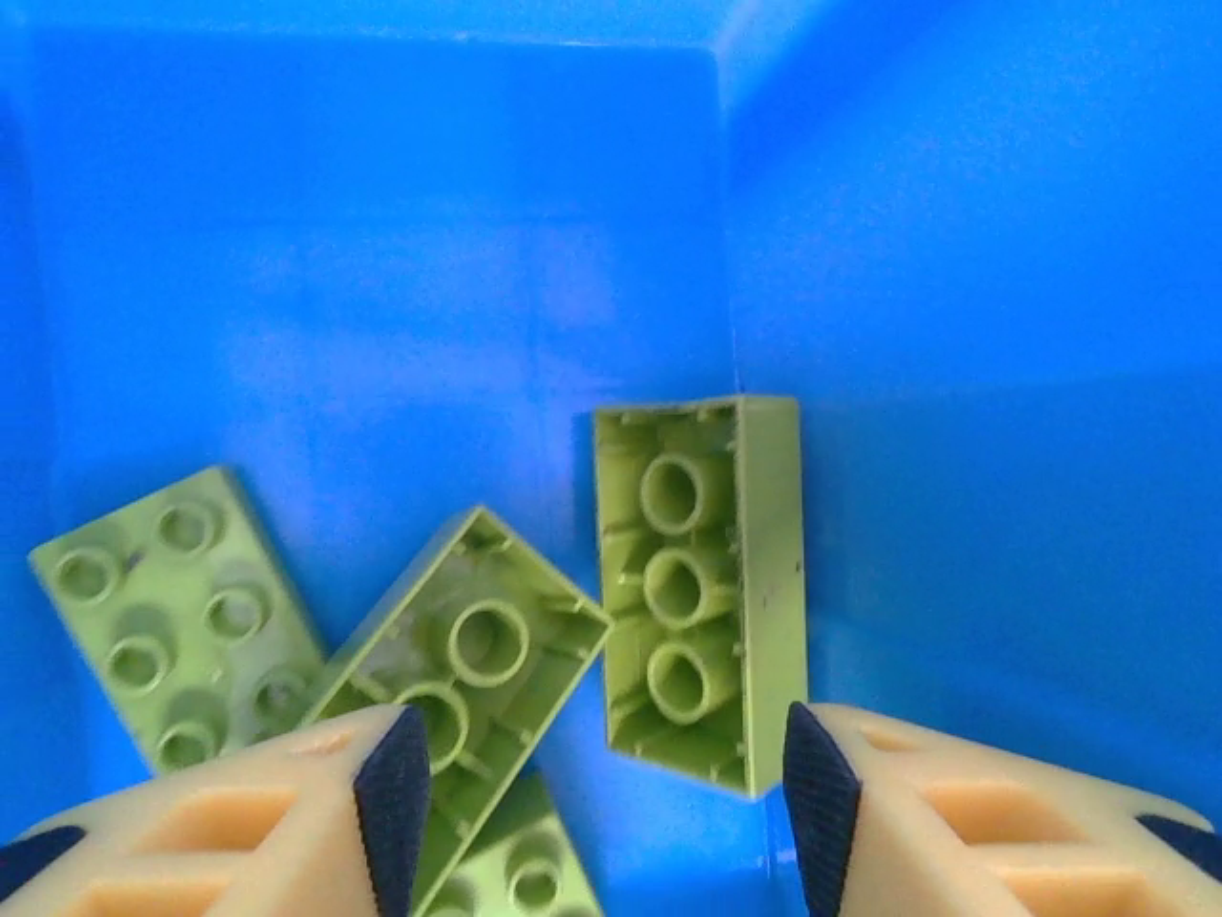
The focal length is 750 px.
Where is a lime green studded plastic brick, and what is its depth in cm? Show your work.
Location: (697, 482)
Edges: (696, 403), (708, 779)
Size in the image = sqrt((708 - 696)^2 + (779 - 403)^2) = 376 px
Physical size: about 6.3 cm
Distance from the camera = focal length * physical size / size in the image = 750 * 6.3 / 376 = 12.6 cm
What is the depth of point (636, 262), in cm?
14.8
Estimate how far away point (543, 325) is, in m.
0.145
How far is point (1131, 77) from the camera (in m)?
0.070
